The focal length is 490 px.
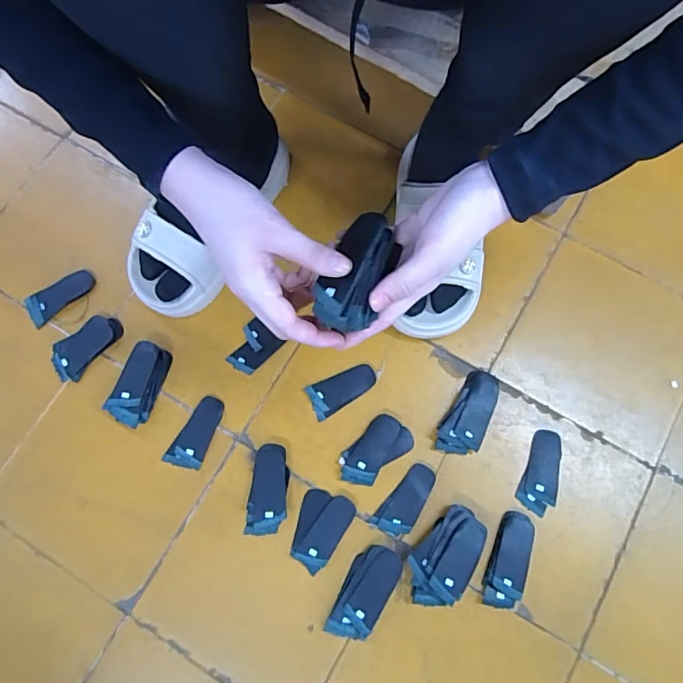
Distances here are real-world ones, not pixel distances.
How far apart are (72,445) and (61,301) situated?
16.5 centimetres

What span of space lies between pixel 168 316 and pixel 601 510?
1.679ft

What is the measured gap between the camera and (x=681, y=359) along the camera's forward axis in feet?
1.806

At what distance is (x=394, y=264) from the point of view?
14.48 inches

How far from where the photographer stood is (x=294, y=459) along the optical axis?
20.60 inches

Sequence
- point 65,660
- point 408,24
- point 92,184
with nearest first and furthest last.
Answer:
point 65,660
point 408,24
point 92,184

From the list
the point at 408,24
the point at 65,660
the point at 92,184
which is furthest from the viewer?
the point at 92,184

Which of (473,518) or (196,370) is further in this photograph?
(196,370)

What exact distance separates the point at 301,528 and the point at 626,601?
0.329 m

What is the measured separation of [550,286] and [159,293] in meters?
0.443

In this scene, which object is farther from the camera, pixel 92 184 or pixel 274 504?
pixel 92 184

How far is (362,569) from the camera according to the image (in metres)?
0.485

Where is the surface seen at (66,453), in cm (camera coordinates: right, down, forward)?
(-29.6, 12.1, 52.8)

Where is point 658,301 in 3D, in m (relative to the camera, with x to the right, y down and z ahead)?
(0.367, -0.046, 0.567)

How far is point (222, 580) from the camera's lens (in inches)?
19.55

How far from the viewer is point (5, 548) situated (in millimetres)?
502

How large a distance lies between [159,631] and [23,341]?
34.5 centimetres

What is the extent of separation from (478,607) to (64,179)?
673 mm

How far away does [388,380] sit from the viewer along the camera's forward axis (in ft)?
1.792

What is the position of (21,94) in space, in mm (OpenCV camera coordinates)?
(-404, -311, 618)

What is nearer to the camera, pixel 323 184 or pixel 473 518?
pixel 473 518

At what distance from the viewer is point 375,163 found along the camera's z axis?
62.1 cm

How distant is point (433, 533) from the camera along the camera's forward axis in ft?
1.615
